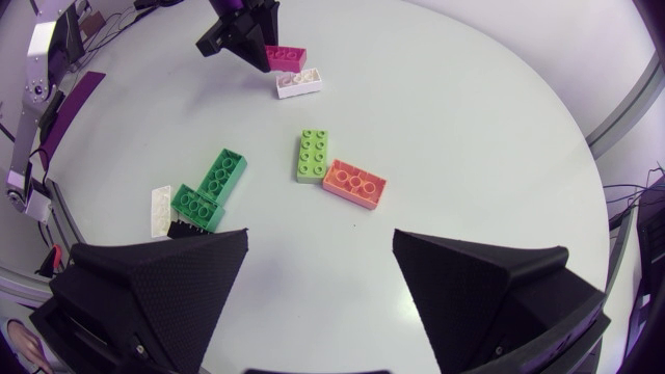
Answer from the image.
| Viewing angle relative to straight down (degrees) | 22° |
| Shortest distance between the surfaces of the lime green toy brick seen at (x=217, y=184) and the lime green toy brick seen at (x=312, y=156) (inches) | 2.5in |
